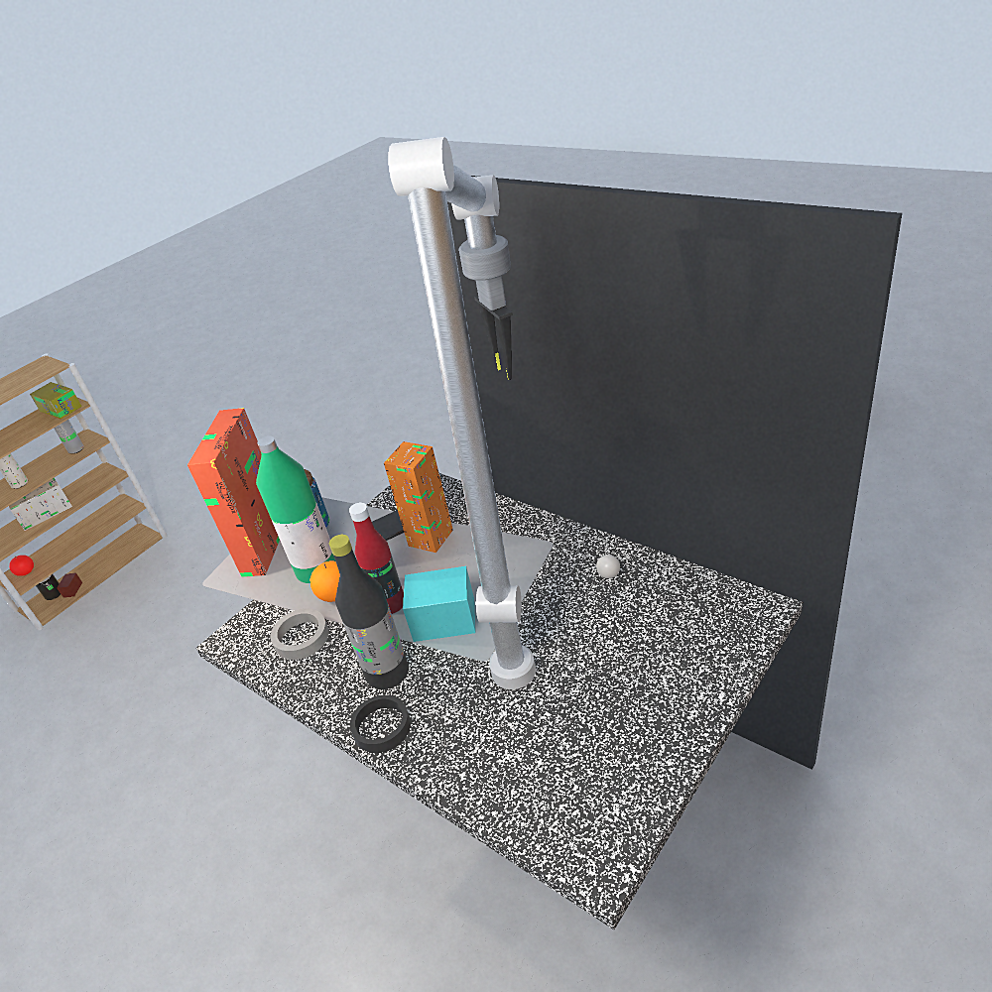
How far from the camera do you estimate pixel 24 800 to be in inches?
87.06

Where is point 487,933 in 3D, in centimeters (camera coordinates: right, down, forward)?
(-1.8, 94.2, 175.3)

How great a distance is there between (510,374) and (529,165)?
4.96m

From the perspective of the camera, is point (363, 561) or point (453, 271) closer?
point (453, 271)

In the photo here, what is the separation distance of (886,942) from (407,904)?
99.9 cm

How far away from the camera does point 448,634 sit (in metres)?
1.42

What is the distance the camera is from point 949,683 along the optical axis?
205.2 cm

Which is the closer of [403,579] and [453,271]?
[453,271]

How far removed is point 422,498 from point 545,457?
0.43m

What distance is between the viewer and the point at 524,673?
130.0 cm

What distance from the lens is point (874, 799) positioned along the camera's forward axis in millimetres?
1853

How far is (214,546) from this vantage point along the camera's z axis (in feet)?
9.68

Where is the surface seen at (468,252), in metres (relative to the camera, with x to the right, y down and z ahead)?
(-0.041, -0.362, 1.212)

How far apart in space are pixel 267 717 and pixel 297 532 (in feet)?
3.31

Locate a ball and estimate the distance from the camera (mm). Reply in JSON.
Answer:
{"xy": [608, 566], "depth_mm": 1451}

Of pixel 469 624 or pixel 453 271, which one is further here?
pixel 469 624

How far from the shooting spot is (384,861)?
1.92m

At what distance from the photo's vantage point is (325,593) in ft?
4.92
